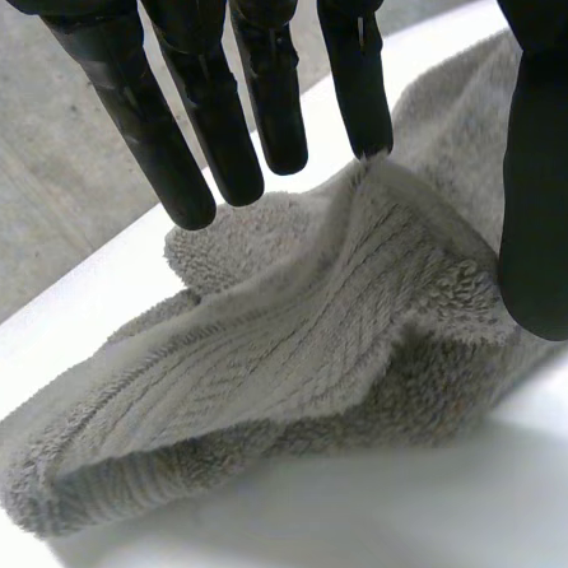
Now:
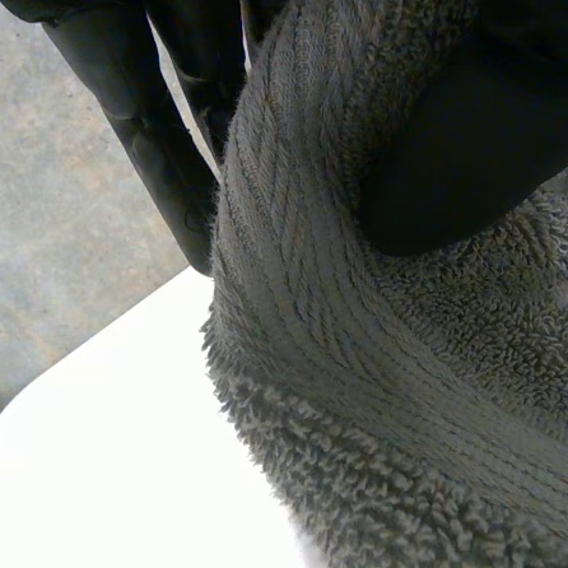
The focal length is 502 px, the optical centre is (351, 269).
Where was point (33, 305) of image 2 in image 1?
out of view
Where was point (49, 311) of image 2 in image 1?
out of view
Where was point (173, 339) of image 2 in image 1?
out of view
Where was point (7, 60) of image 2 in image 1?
out of view
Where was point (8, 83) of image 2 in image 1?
out of view
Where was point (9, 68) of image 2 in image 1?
out of view
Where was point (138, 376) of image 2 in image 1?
out of view
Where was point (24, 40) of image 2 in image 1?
out of view
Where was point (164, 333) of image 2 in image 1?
out of view
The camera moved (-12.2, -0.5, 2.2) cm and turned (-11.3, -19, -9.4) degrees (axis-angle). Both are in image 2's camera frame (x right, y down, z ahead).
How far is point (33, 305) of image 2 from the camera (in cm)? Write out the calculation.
Match in image 1: out of view, so can't triangulate
Depth ≈ 56.0 cm
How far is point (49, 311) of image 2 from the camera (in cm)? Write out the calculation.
Match in image 1: out of view, so can't triangulate
Depth ≈ 56.7 cm
